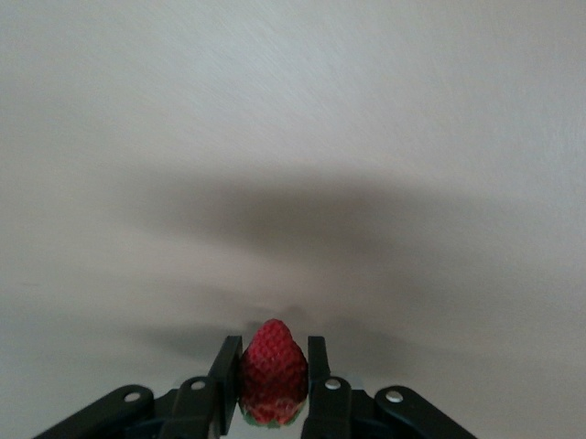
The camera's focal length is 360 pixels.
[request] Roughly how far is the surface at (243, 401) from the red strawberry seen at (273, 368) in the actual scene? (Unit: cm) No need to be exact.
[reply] Straight line: 2 cm.
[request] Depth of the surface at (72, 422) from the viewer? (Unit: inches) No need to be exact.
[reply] Roughly 4 in.
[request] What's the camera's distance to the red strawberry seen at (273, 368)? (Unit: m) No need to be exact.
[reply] Roughly 0.14 m from the viewpoint.
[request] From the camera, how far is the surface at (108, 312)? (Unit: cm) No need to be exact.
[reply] Close to 18 cm.
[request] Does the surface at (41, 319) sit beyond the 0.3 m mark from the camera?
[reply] No
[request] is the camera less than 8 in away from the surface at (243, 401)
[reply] Yes
